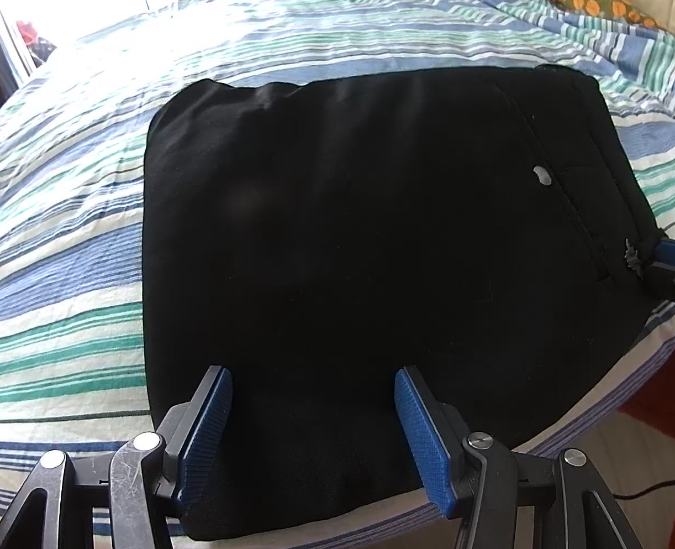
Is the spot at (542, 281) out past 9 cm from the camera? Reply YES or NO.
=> YES
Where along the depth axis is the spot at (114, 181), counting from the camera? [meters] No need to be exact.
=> The spot at (114, 181) sits about 0.26 m away.
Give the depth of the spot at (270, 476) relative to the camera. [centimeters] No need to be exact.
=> Somewhere near 12 cm.
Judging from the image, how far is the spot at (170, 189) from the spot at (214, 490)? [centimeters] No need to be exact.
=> Somewhere around 16 cm.
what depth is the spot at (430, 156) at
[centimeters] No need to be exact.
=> That's 19 cm.
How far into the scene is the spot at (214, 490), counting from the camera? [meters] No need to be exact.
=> Roughly 0.11 m from the viewpoint.
